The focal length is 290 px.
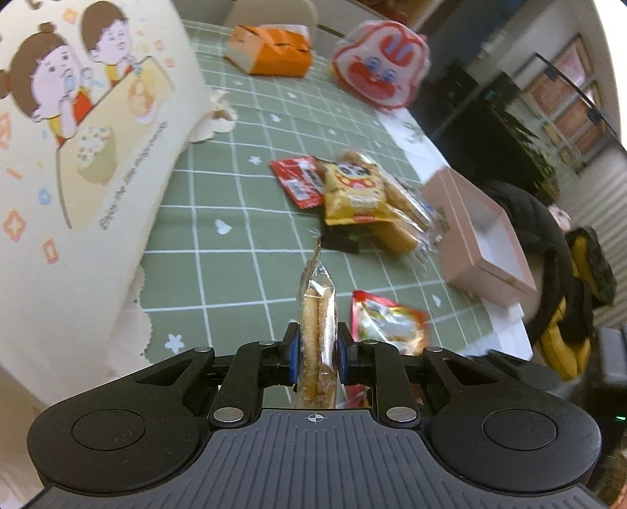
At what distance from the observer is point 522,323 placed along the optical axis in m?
0.464

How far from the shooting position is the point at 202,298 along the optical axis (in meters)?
0.212

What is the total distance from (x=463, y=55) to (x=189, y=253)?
2966 millimetres

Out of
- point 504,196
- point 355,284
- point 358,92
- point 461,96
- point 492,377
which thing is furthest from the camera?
point 461,96

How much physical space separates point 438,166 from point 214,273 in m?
0.566

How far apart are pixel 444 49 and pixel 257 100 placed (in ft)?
9.524

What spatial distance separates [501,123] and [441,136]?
2.013 feet

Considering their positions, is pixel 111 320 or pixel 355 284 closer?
pixel 111 320

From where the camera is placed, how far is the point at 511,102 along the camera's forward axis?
1.748 m

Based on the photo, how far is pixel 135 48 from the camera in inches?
5.65

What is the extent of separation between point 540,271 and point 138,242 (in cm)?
92.9

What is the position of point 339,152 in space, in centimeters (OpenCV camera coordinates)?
(3.6, -16.0, 42.1)

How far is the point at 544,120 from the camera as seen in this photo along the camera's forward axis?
1.554m

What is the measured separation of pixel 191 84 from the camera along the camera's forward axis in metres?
0.245

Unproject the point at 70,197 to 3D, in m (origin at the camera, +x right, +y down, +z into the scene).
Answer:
(-0.131, -0.033, 0.113)

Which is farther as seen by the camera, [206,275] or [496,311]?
[496,311]

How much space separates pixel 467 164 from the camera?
2080 mm

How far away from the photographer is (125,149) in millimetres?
159

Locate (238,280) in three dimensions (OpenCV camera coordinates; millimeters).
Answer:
(-63, 17, 235)

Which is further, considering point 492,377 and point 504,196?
point 504,196

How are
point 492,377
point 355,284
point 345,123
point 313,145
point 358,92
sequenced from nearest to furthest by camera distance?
point 492,377 → point 355,284 → point 313,145 → point 345,123 → point 358,92

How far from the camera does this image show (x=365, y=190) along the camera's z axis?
1.032 ft

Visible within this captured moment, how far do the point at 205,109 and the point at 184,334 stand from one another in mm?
250
